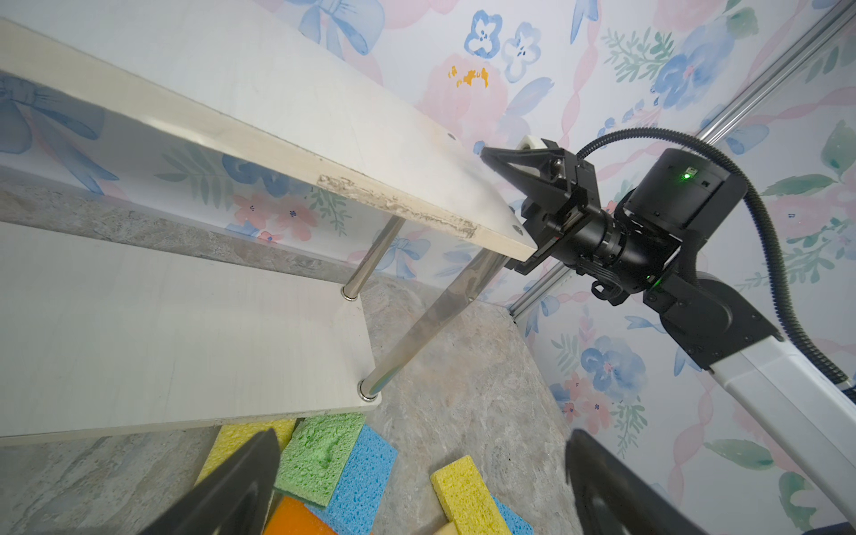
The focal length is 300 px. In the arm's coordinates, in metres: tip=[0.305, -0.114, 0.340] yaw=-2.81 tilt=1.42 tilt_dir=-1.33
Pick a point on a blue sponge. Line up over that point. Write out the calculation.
Blue sponge: pixel (349, 515)
Spot straight below the gripper: below the picture
Offset right in the picture: about 0.098 m
Offset up in the picture: about 0.073 m
Picture right, in the arm's axes = (cos(yaw), sin(yaw)) = (cos(-2.81), sin(-2.81)) = (-0.946, -0.326)
Picture up, in the arm's axes = (-sin(yaw), cos(yaw)) = (0.326, -0.946)
Move = offset right * picture right + offset up * picture up = 0.098 * (-0.946, -0.326) + 0.073 * (0.326, -0.946) = (-0.069, -0.101) m
Goal = tip + move = (0.305, -0.114) + (-0.069, -0.101) = (0.236, -0.215) m
Length of the move = sqrt((-0.069)^2 + (-0.101)^2) = 0.122 m
Already lined up (within 0.02 m)? 0.122 >= 0.02, so no
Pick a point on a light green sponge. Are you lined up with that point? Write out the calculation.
Light green sponge: pixel (316, 454)
Spot straight below the gripper: below the picture
Offset right in the picture: about 0.045 m
Offset up in the picture: about 0.120 m
Picture right, in the arm's axes = (cos(yaw), sin(yaw)) = (cos(-2.81), sin(-2.81)) = (-0.946, -0.326)
Picture up, in the arm's axes = (-sin(yaw), cos(yaw)) = (0.326, -0.946)
Move = offset right * picture right + offset up * picture up = 0.045 * (-0.946, -0.326) + 0.120 * (0.326, -0.946) = (-0.003, -0.128) m
Goal = tip + move = (0.305, -0.114) + (-0.003, -0.128) = (0.302, -0.242) m
Length of the move = sqrt((-0.003)^2 + (-0.128)^2) = 0.128 m
Lined up (within 0.02 m)? 0.128 >= 0.02, so no
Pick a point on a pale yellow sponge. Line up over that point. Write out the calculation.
Pale yellow sponge: pixel (468, 502)
Spot straight below the gripper: below the picture
Offset right in the picture: about 0.281 m
Offset up in the picture: about 0.118 m
Picture right, in the arm's axes = (cos(yaw), sin(yaw)) = (cos(-2.81), sin(-2.81)) = (-0.946, -0.326)
Picture up, in the arm's axes = (-sin(yaw), cos(yaw)) = (0.326, -0.946)
Move = offset right * picture right + offset up * picture up = 0.281 * (-0.946, -0.326) + 0.118 * (0.326, -0.946) = (-0.227, -0.203) m
Goal = tip + move = (0.305, -0.114) + (-0.227, -0.203) = (0.078, -0.317) m
Length of the move = sqrt((-0.227)^2 + (-0.203)^2) = 0.305 m
Already lined up (within 0.02 m)? 0.305 >= 0.02, so no
